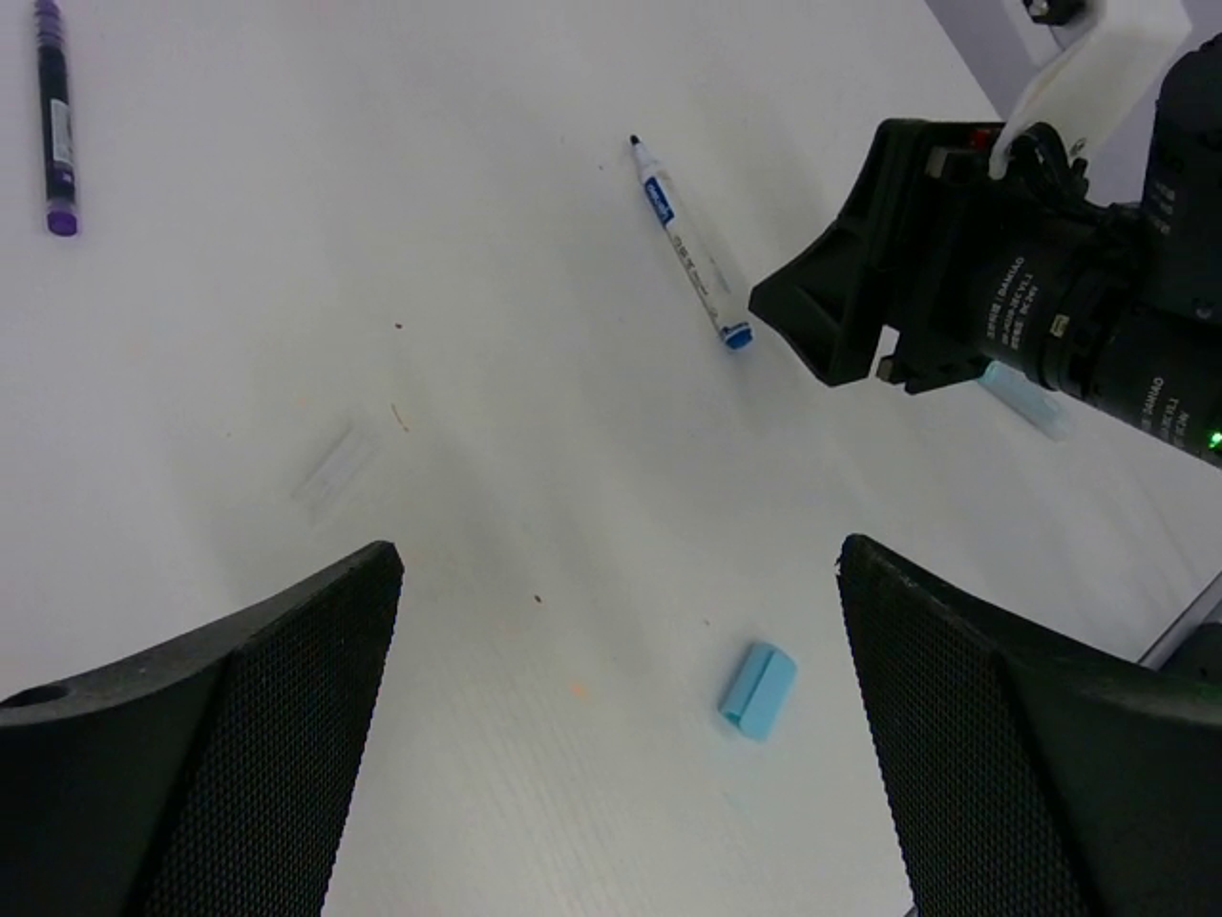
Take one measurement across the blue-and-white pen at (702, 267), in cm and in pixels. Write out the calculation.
Physical size ≈ 14.1 cm
Opposite edges: (633, 136), (744, 345)
Size in pixels = √((744 - 633)² + (345 - 136)²) = 237 px
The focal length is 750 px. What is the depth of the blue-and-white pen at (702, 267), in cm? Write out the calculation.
Distance = focal length × physical size / size in pixels = 750 × 14.1 / 237 = 44.6 cm
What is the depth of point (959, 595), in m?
0.112
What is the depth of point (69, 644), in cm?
24.9
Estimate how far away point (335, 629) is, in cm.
11.7
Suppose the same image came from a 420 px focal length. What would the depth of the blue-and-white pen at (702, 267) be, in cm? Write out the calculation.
Distance = focal length × physical size / size in pixels = 420 × 14.1 / 237 = 25.0 cm
